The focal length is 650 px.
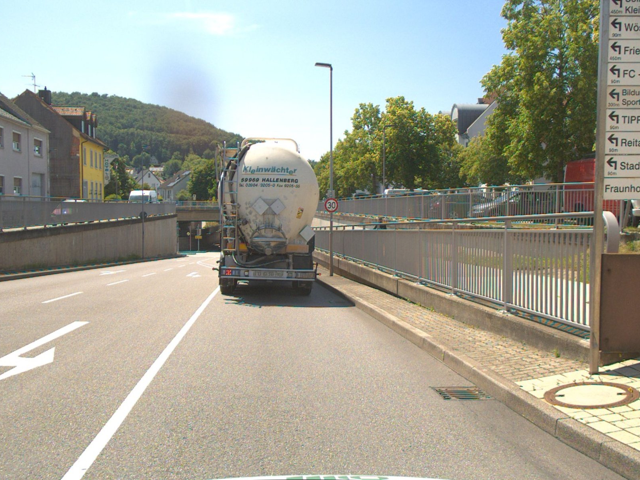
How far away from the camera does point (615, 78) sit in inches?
238

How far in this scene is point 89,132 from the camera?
68070 mm

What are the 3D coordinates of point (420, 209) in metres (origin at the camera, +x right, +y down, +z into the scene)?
(4.47, -1.28, 28.81)

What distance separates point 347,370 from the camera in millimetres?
7452

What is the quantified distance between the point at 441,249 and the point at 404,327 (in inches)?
102

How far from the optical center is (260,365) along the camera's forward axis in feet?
25.2

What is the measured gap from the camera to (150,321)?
11.4m

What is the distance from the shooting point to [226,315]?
41.9 feet

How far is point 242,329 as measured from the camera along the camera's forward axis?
10.8 m

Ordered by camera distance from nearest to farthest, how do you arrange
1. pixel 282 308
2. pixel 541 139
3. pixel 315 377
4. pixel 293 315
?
pixel 315 377
pixel 293 315
pixel 282 308
pixel 541 139

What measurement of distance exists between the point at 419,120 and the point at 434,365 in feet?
110

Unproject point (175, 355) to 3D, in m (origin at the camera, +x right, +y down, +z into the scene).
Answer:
(-1.83, 1.39, 8.17)

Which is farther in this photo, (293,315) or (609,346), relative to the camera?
(293,315)

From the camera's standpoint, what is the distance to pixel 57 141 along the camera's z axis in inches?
2455

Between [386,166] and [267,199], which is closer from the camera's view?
[267,199]

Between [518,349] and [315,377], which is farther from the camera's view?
[518,349]

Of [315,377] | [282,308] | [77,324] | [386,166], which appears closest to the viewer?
[315,377]

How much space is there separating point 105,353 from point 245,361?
1.85 m

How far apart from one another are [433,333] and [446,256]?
2957 mm

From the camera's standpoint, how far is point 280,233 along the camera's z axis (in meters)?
15.2

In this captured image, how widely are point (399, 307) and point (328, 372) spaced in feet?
19.5

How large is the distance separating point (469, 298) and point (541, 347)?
3.37 meters

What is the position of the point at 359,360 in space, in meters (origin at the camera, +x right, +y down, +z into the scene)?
(0.48, 1.44, 8.09)
